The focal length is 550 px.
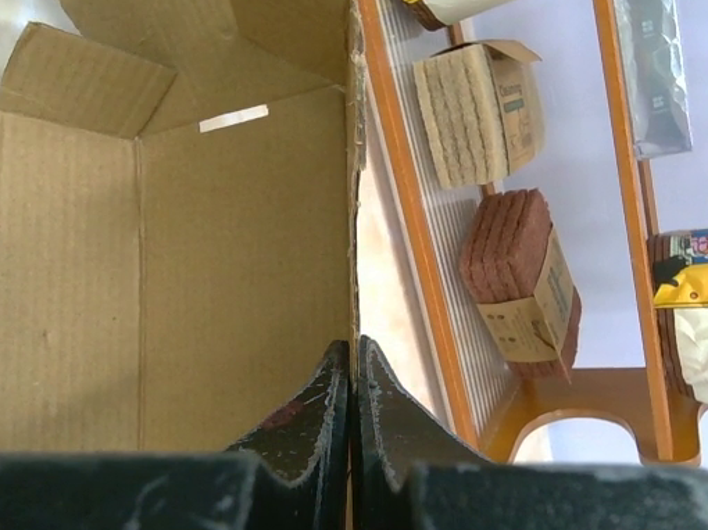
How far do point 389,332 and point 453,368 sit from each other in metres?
0.062

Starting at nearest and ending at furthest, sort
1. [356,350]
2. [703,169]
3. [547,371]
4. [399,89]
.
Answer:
[356,350]
[399,89]
[547,371]
[703,169]

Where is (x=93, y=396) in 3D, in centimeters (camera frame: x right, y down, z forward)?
(-8.7, 4.4, 18.2)

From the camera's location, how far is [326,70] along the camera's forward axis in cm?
16.8

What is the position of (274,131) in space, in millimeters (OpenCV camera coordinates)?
(-26, -44, 179)

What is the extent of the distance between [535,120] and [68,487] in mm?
503

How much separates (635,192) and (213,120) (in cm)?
27.0

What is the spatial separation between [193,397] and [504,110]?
0.329m

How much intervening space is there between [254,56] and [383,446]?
14.3cm

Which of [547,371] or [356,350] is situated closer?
[356,350]

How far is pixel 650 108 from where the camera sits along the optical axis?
385mm

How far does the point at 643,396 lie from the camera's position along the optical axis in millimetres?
462

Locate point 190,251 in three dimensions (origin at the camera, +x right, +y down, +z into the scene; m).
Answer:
(-0.056, -0.004, 0.190)

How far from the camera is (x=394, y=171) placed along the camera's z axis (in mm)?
368

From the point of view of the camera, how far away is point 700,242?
373 mm

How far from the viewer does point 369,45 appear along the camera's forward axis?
355 mm

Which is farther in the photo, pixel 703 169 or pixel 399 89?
pixel 703 169

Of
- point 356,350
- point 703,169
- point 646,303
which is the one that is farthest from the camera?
point 703,169

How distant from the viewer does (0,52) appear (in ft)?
0.590

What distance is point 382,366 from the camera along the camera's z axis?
0.121m

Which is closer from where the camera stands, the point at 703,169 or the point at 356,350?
the point at 356,350

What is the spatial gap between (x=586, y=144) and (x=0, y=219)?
59.4cm

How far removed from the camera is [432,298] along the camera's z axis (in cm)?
38.6
